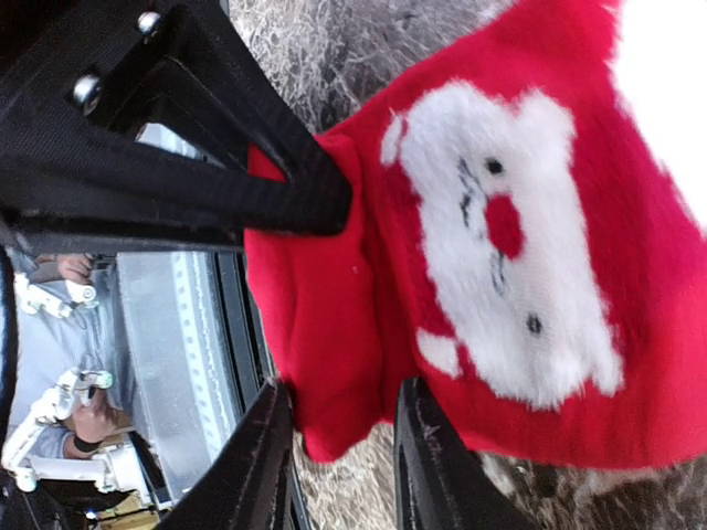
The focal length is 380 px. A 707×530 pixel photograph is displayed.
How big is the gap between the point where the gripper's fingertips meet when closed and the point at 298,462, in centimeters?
8.5

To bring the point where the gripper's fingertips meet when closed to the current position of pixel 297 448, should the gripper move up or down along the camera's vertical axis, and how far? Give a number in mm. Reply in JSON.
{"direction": "down", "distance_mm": 45}

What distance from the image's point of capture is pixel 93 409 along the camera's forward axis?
73.4cm

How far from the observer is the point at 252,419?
63 mm

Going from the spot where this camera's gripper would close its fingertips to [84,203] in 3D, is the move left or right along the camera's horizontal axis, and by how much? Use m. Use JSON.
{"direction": "left", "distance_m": 0.044}

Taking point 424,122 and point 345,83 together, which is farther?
point 345,83

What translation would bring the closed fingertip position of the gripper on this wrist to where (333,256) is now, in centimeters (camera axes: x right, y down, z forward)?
(-0.3, -3.2, 0.4)

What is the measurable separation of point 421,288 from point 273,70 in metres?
0.105

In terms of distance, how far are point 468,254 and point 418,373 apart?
0.102 ft

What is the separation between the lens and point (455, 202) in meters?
0.070

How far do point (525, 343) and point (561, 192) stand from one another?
0.089 feet

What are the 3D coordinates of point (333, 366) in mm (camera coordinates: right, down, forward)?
(-2, 22, 81)

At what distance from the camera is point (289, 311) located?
0.081 metres

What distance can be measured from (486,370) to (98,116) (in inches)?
3.60

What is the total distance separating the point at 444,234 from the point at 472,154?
1.7 cm

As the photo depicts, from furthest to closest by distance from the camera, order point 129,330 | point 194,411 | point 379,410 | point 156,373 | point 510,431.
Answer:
point 129,330, point 156,373, point 194,411, point 379,410, point 510,431

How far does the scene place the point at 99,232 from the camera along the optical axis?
7.1 centimetres

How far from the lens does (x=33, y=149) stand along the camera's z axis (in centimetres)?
4.1

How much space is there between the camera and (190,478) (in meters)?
0.322

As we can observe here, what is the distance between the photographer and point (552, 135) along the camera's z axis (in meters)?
0.052

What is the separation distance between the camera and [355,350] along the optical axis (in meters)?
0.084

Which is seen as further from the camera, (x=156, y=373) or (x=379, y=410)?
(x=156, y=373)

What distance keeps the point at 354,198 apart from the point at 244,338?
4.16 inches

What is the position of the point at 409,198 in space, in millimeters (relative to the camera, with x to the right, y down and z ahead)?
(14, -14, 78)

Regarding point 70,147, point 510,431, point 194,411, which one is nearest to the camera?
point 70,147

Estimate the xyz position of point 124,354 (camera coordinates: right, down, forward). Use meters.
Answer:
(-0.509, 0.208, 0.770)

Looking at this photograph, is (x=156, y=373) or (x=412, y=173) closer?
(x=412, y=173)
